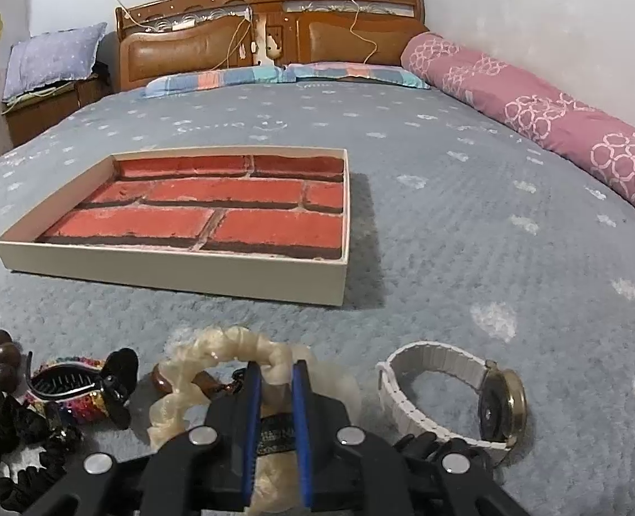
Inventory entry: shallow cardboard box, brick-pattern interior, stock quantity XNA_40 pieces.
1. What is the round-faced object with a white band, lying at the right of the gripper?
A wristwatch.
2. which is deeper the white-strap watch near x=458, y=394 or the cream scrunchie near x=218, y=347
I think the white-strap watch.
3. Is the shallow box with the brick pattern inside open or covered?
The box is open at the top.
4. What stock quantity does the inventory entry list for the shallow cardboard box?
The entry lists a stock quantity of XNA_40 pieces.
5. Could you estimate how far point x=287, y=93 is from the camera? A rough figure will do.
Looks like 107 cm.
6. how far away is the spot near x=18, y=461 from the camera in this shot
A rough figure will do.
That's 10 cm.
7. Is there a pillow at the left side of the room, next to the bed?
Yes, there is.
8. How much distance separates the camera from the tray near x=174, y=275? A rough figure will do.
Estimated at 22 cm.
